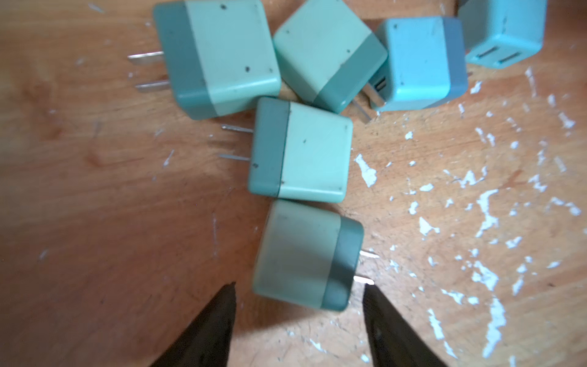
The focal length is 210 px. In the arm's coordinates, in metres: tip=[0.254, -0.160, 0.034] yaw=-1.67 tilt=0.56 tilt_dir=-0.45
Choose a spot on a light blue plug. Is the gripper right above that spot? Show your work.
Light blue plug: pixel (502, 24)
Spot straight below the gripper: (296, 293)
Error right in the picture ≈ 0.120 m
Error up in the picture ≈ 0.134 m
Picture right, in the arm's axes = (cos(yaw), sin(yaw)) = (cos(-1.67), sin(-1.67)) = (-0.099, -0.995)
Picture up, in the arm's axes = (-sin(yaw), cos(yaw)) = (0.995, -0.099)
Move = error right × picture right + error up × picture up = 0.120 × (-0.099, -0.995) + 0.134 × (0.995, -0.099) = (0.121, -0.133) m
Goal = tip + move = (0.254, -0.160) + (0.121, -0.133) = (0.375, -0.293) m
Length of the move = √(0.121² + (-0.133)²) = 0.180 m
Lined up (within 0.02 m)? 0.180 ≥ 0.02, so no
